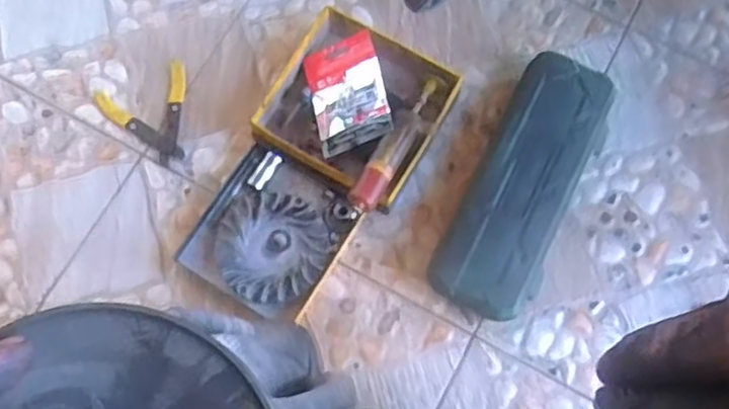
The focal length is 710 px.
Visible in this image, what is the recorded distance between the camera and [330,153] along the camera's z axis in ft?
2.440

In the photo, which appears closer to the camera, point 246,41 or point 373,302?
point 373,302

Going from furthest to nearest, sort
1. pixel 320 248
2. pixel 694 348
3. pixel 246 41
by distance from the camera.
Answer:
pixel 246 41 > pixel 320 248 > pixel 694 348

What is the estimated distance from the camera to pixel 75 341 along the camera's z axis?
0.835 feet

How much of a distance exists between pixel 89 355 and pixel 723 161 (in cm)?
73.9

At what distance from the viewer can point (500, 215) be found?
2.294ft

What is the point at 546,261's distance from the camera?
74.6cm

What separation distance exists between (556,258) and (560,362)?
10.8 cm

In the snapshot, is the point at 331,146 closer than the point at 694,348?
No

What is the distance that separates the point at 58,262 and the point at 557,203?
0.532m

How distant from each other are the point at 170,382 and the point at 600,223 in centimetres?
59.9

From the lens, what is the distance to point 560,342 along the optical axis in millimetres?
727

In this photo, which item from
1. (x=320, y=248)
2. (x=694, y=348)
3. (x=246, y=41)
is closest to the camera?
(x=694, y=348)

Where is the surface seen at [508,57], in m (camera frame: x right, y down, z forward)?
(0.165, -0.169, 0.809)

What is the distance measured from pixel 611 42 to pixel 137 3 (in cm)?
55.7

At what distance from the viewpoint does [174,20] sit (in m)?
0.826

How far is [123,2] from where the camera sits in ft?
2.720

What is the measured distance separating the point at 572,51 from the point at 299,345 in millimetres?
457

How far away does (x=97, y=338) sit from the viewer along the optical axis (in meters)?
0.255

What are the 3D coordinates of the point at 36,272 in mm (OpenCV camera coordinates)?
(-345, 72, 743)

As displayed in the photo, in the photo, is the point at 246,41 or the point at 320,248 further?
the point at 246,41

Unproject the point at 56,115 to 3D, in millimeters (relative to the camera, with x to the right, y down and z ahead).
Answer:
(-344, -99, 788)

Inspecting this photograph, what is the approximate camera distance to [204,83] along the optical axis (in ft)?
2.627
